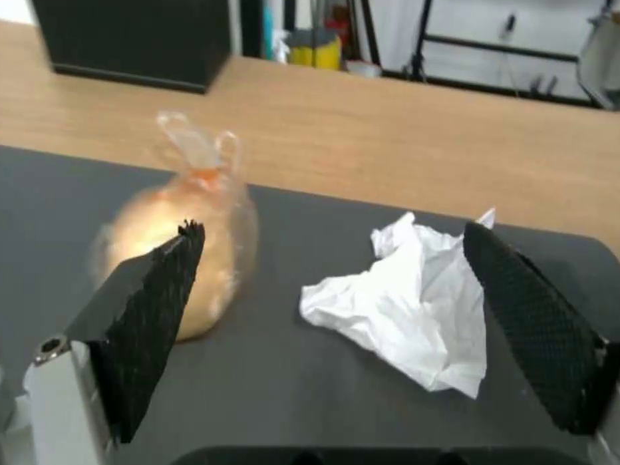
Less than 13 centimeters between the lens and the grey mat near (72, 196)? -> Nope
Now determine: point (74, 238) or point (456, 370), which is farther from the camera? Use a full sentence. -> Of point (74, 238) and point (456, 370), the one with the larger depth is point (74, 238).
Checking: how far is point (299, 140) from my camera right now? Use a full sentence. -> The z-distance from the camera to point (299, 140) is 34.9 centimeters.
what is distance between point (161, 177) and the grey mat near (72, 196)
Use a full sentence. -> The estimated distance from the grey mat near (72, 196) to point (161, 177) is 6.6 centimeters.
